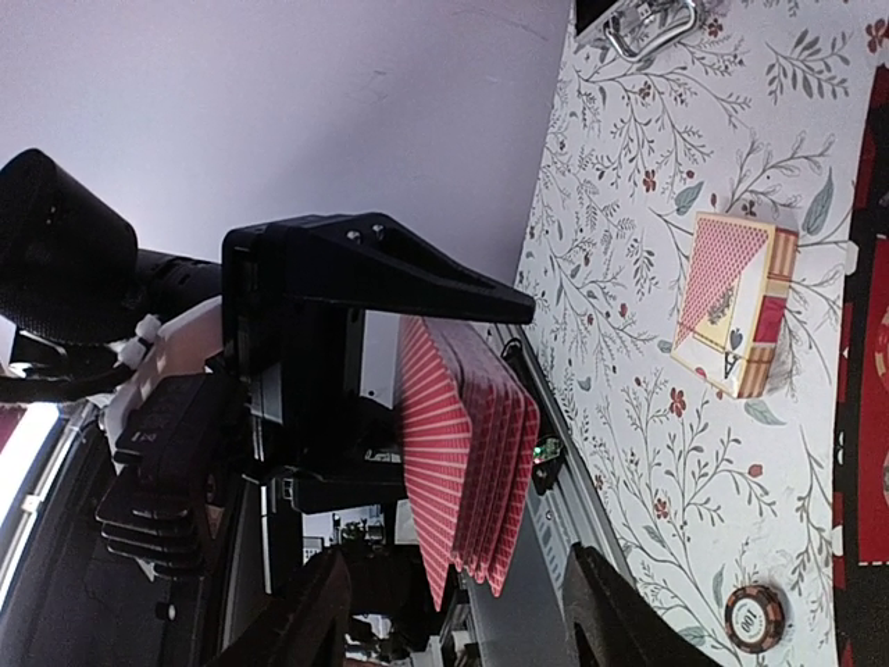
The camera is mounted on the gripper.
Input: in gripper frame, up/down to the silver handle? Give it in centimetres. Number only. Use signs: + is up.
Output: 17.5
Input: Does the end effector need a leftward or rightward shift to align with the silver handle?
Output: right
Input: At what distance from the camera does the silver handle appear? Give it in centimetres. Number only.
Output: 30.9
